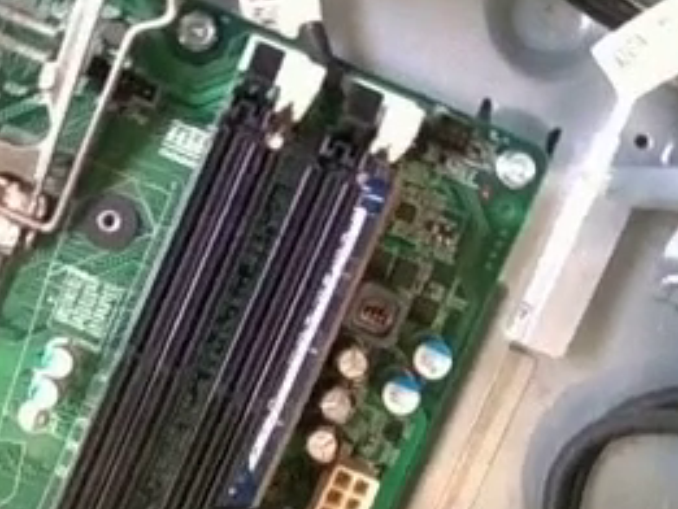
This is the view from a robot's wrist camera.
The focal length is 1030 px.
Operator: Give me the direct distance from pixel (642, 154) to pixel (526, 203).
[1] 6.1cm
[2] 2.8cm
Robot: 2
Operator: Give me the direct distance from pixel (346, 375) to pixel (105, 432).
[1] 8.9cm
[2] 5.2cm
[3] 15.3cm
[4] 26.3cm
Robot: 2
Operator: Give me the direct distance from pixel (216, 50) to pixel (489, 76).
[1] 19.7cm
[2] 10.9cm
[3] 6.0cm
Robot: 3
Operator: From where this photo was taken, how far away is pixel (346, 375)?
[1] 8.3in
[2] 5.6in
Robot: 1
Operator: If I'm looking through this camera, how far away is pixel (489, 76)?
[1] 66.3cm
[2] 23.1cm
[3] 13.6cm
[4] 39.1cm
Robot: 2
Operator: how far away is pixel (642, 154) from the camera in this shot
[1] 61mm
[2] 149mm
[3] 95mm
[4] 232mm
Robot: 4
